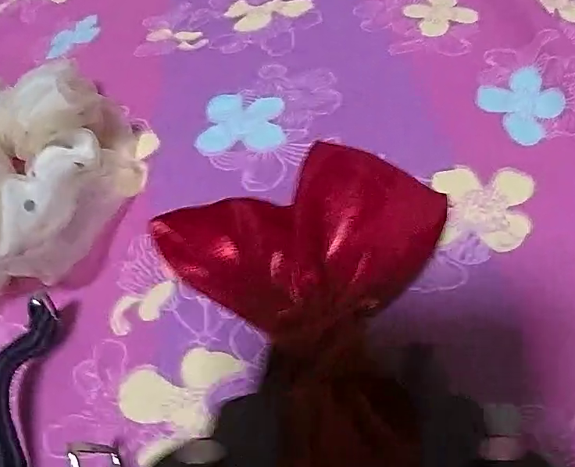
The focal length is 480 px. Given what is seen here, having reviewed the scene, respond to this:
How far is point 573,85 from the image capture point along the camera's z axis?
170 millimetres

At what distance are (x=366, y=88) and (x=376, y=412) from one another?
0.130m

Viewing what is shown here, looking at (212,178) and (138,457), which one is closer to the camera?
(138,457)

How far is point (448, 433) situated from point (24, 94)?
0.192 meters

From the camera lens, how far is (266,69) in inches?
8.10

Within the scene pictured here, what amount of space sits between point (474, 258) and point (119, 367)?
11.6 centimetres

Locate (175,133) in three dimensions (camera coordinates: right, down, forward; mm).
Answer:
(-47, -41, 193)

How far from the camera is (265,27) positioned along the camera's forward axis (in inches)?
8.87

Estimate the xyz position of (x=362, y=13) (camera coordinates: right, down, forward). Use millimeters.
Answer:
(35, -110, 220)

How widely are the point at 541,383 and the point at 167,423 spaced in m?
0.107

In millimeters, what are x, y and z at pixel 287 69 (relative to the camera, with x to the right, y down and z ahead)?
(-1, -72, 204)

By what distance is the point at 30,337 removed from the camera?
0.441 feet

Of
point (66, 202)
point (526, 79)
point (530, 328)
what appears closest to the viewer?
point (530, 328)

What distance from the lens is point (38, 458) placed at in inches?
5.01

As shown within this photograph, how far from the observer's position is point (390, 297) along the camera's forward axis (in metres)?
0.123

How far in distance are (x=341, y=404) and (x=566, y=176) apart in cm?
11.1

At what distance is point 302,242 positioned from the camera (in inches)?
4.86

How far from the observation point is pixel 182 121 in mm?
196

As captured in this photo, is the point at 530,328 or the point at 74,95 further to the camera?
the point at 74,95

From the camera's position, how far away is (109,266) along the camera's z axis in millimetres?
162

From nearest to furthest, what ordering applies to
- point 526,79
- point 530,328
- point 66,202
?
point 530,328 → point 66,202 → point 526,79

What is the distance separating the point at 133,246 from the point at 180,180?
3.1 centimetres
